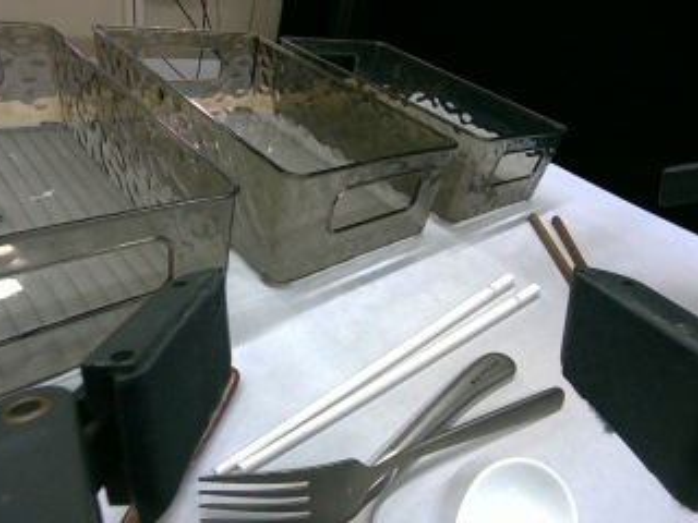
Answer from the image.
Work out how much farther the white chopsticks located at (389, 369) lies from the camera than the fork located at (334, 480) does. 72 mm
Tell me the distance between the camera and the white spoon located at (515, 493). 193 mm
What's the camera's distance to the point at (9, 134)? 357 mm
From where this photo was taken, how far away is the point at (256, 417)? 213 mm
Judge whether the point at (5, 384) lies more than 300 mm away from the camera. No
